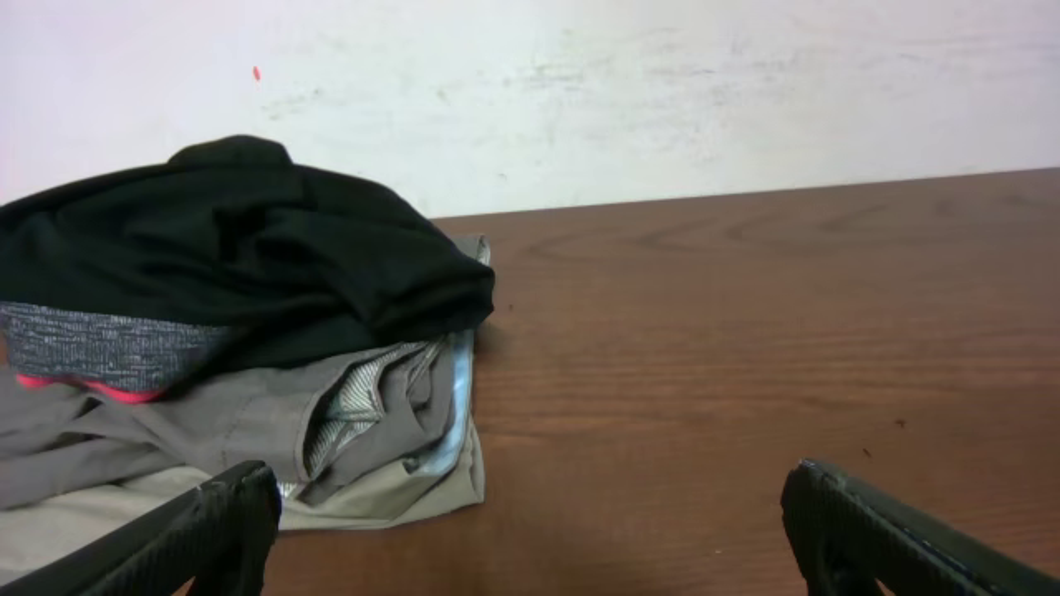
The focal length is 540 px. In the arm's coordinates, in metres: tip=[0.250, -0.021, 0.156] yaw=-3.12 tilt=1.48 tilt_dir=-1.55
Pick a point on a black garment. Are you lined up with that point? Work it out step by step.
Black garment: at (234, 239)
Going straight down, the gripper lands: below the image
Offset right in the image ≈ -0.144 m
Offset up in the image ≈ 0.172 m
Image right, in the arm's axes = (cos(yaw), sin(yaw)) = (cos(-3.12), sin(-3.12)) = (-1.000, -0.022)
Image up, in the arm's axes = (-sin(yaw), cos(yaw)) = (0.022, -1.000)
Move = offset right × image right + offset up × image up = -0.144 × (-1.000, -0.022) + 0.172 × (0.022, -1.000) = (0.148, -0.169) m
Goal = tip + move = (0.250, -0.021) + (0.148, -0.169) = (0.398, -0.190) m
Length of the move = √(0.148² + (-0.169)²) = 0.225 m
Lined up (within 0.02 m)? 0.225 ≥ 0.02, so no
